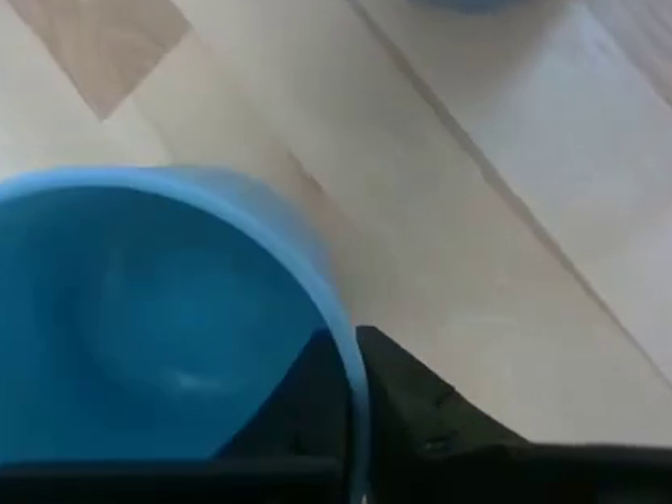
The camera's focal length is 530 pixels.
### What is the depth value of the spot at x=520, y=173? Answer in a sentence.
The distance from the camera to the spot at x=520, y=173 is 15.8 cm.

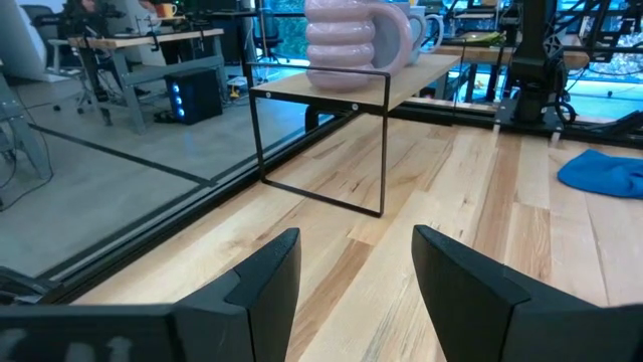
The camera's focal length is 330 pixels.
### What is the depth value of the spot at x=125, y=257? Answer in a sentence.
The distance from the camera to the spot at x=125, y=257 is 36.1 cm.

